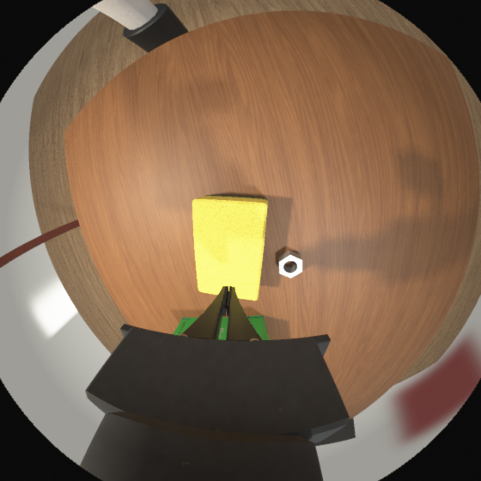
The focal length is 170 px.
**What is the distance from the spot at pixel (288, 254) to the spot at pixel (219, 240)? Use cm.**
7.7 centimeters.

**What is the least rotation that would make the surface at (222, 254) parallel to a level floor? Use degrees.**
0°.

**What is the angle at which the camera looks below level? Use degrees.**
67°.

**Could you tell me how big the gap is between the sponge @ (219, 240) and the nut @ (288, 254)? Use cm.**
1.9 centimeters.

